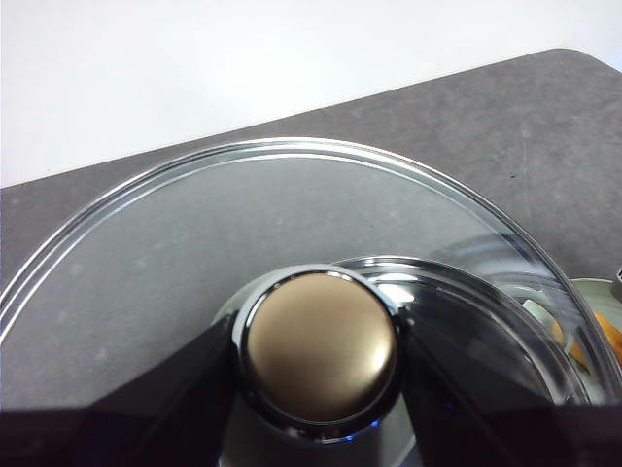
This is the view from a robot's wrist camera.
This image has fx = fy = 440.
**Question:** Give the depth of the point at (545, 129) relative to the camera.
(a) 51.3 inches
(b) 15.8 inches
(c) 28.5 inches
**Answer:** c

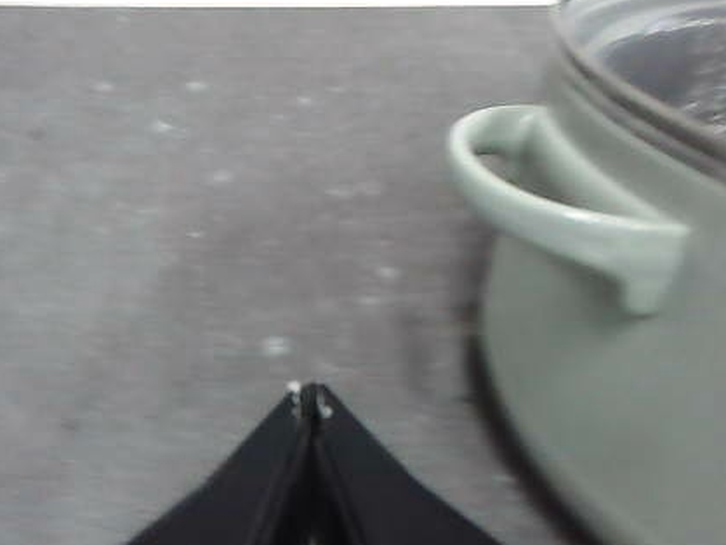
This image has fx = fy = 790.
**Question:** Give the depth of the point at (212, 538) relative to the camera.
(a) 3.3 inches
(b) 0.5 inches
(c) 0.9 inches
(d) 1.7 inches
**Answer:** a

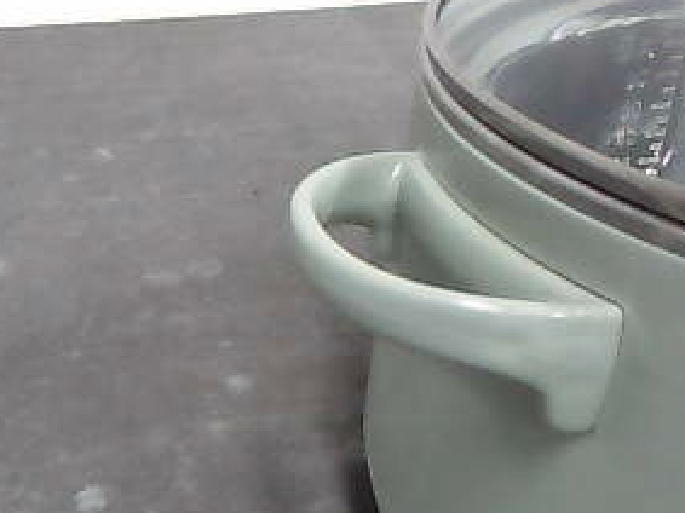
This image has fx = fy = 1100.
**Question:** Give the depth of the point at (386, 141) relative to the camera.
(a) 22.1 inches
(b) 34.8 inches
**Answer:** a

